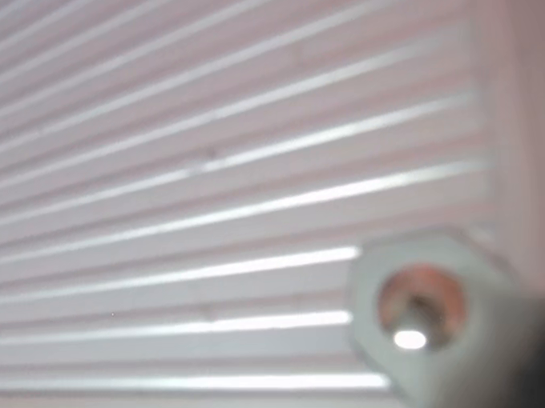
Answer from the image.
Prompt: If I'm looking through this camera, how far away is point [167, 111] (mm)? Roughly is fine. Answer in a sentence.
Response: Point [167, 111] appears at a camera distance of 70mm.

Prompt: How far is point [276, 140] from me, looking through this camera (mm)? Roughly is fine. Answer in a sentence.
Response: Seen from the camera, point [276, 140] lies at a depth of 62mm.

Prompt: What's farther from the viewpoint: point [288, 191] or point [6, 87]? Answer in a sentence.
Response: Of the two, point [288, 191] and point [6, 87], the farther is point [6, 87].

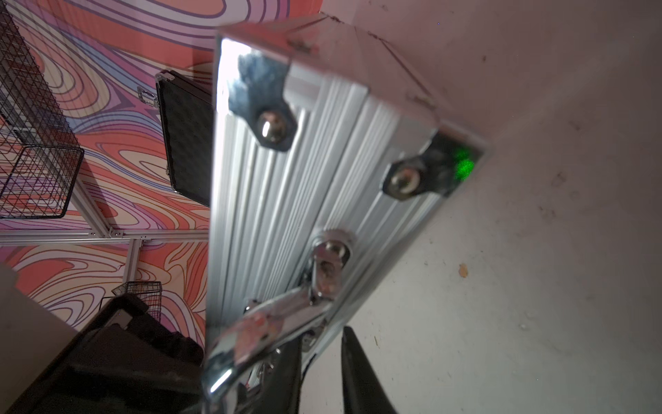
Prompt: If I'm looking through this camera, how far away is point [140, 95] (mm)? Roughly is fine. Answer in a sentence.
Response: Point [140, 95] appears at a camera distance of 459mm.

Prompt: How far is point [91, 169] from me, looking through this camera (mm)? Roughly is fine. Answer in a sentence.
Response: Seen from the camera, point [91, 169] lies at a depth of 580mm.

Prompt: What's farther from the viewpoint: point [580, 289] or point [65, 332]? Answer in a sentence.
Response: Of the two, point [580, 289] and point [65, 332], the farther is point [65, 332].

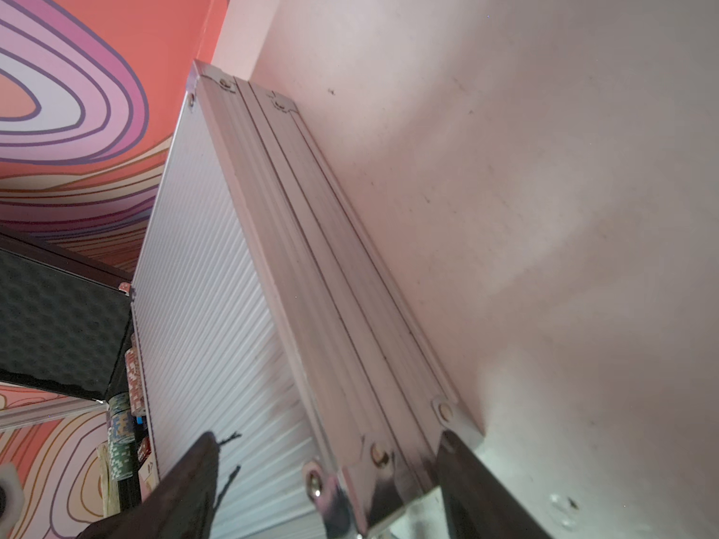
Prompt: If I'm looking through this camera, how far away is point [342, 63] (mm)? Roughly is fine. Answer in a sentence.
Response: Point [342, 63] appears at a camera distance of 184mm.

Prompt: How far is point [587, 337] from me, looking through this camera (mm)? Roughly is fine. Answer in a sentence.
Response: Seen from the camera, point [587, 337] lies at a depth of 109mm.

Prompt: What's farther from the viewpoint: point [517, 164] or point [162, 49]? Answer in a sentence.
Response: Of the two, point [517, 164] and point [162, 49], the farther is point [162, 49].

